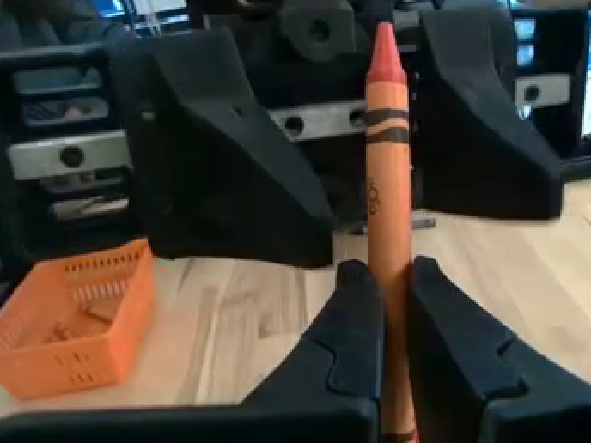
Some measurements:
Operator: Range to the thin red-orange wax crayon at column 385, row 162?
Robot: 10.3 centimeters
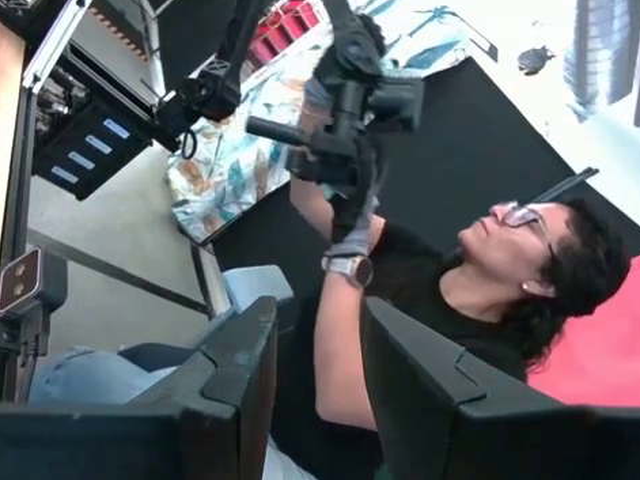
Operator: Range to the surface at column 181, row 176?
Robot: 259.5 centimeters
